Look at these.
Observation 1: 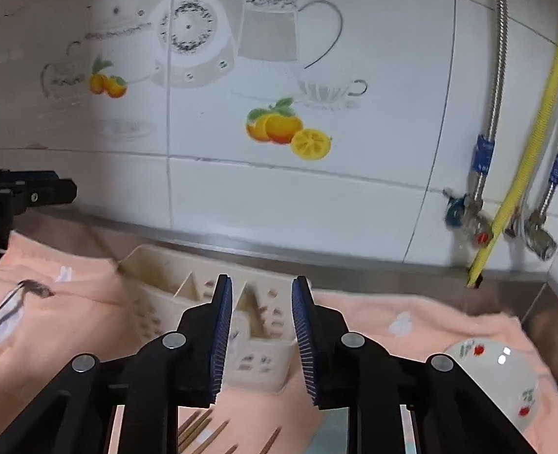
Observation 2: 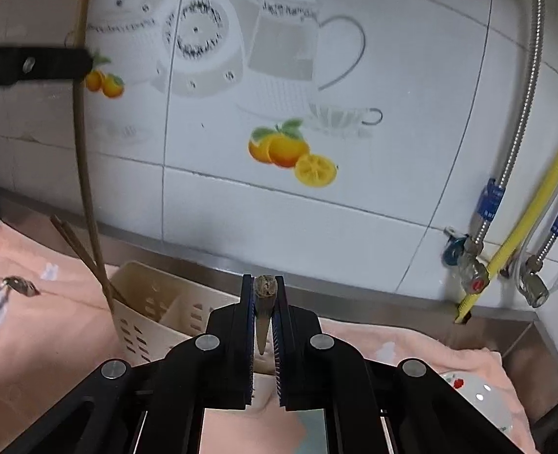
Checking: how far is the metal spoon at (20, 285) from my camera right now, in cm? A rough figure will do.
33
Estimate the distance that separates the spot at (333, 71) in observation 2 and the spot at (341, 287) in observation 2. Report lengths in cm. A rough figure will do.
26
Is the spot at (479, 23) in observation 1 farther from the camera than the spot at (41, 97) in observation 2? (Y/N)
N
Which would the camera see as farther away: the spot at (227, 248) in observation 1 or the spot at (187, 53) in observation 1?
spot at (227, 248) in observation 1
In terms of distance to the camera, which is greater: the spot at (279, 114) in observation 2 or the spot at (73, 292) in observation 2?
spot at (73, 292) in observation 2
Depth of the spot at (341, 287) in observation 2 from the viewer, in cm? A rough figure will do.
39
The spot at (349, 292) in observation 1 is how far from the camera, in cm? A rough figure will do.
40
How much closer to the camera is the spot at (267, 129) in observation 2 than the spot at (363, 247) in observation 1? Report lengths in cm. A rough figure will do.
9
